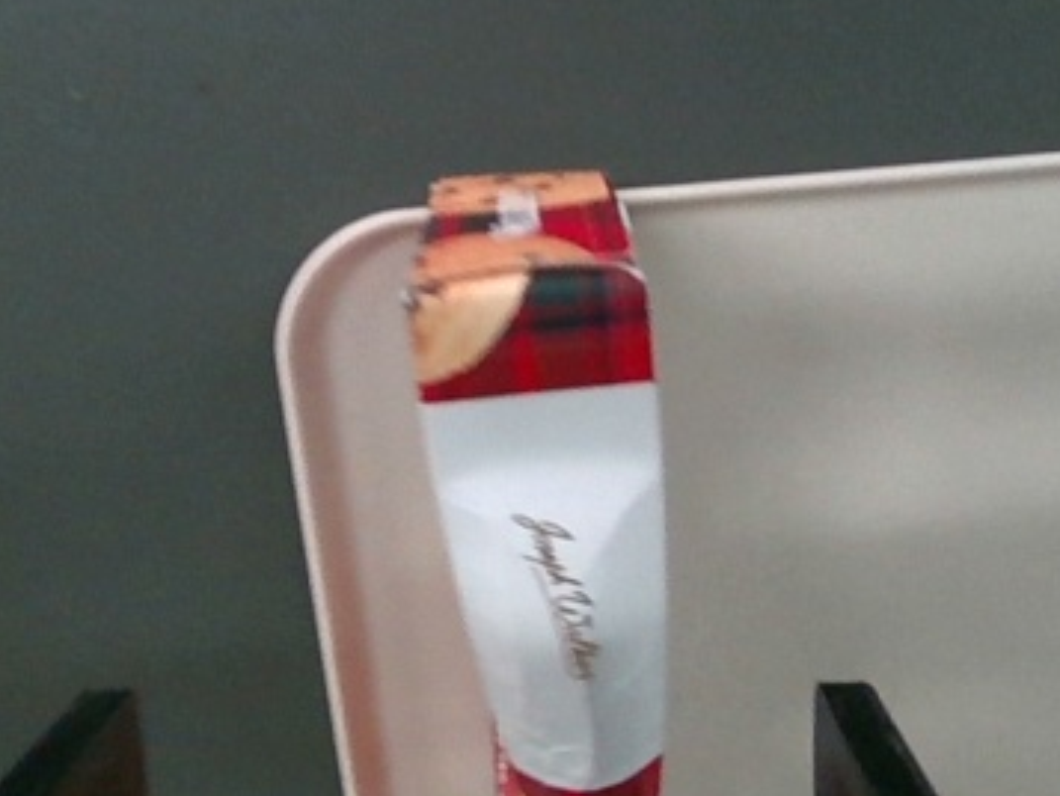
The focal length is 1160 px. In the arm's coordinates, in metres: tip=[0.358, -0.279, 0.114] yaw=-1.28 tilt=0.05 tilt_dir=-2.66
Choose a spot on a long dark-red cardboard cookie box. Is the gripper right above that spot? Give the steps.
Long dark-red cardboard cookie box: at (556, 631)
Going straight down, the gripper lands at: (475, 632)
Gap right in the image ≈ 0.012 m
Gap up in the image ≈ 0.002 m
Image right, in the arm's axes = (cos(yaw), sin(yaw)) = (cos(-1.28), sin(-1.28)) = (0.287, -0.958)
Image up, in the arm's axes = (-sin(yaw), cos(yaw)) = (0.958, 0.287)
Move = gap right * image right + gap up * image up = 0.012 * (0.287, -0.958) + 0.002 * (0.958, 0.287) = (0.005, -0.011) m
Goal = tip + move = (0.358, -0.279) + (0.005, -0.011) = (0.363, -0.290) m
Distance to move = sqrt(0.005^2 + (-0.011)^2) = 0.012 m
Lined up (within 0.02 m)? 0.012 < 0.02, so yes
